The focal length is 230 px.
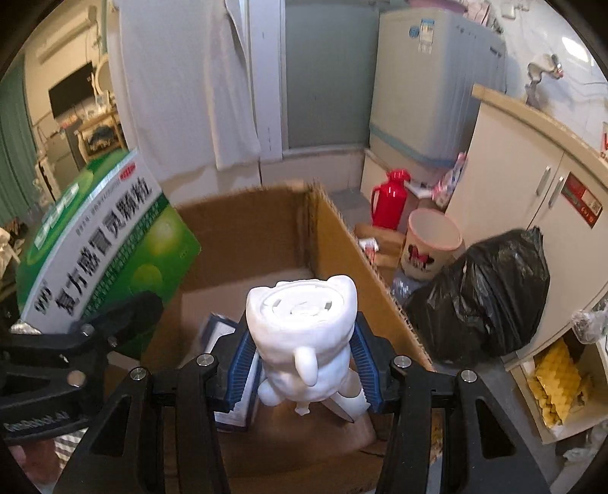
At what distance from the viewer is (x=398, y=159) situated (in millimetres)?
929

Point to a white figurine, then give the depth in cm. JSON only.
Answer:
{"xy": [304, 334], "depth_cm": 8.1}

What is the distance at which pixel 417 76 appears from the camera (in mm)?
620

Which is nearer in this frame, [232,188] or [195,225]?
[195,225]

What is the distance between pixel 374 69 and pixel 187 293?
1.25 meters

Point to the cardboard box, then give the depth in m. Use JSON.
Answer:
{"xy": [334, 243], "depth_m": 0.240}

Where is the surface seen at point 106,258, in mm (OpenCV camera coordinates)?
(-85, 2, 75)

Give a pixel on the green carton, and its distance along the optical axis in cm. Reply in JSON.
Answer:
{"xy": [103, 243], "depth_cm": 7.2}

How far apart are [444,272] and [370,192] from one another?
0.70 m

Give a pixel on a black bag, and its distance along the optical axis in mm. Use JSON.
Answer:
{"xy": [483, 300], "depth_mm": 540}

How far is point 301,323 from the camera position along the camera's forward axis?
3.28 inches

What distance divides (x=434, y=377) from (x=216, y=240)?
0.883 ft

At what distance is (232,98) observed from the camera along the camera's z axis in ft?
2.55

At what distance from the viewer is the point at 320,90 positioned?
0.93m

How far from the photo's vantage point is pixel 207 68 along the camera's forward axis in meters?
0.64

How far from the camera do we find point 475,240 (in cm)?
72.0

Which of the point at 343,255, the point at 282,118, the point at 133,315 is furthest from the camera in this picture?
the point at 282,118

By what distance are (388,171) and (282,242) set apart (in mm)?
930

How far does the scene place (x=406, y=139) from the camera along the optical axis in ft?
2.73

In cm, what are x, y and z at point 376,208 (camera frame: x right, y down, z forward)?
(30.7, -20.0, 94.8)

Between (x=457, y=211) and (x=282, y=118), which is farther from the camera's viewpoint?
(x=282, y=118)
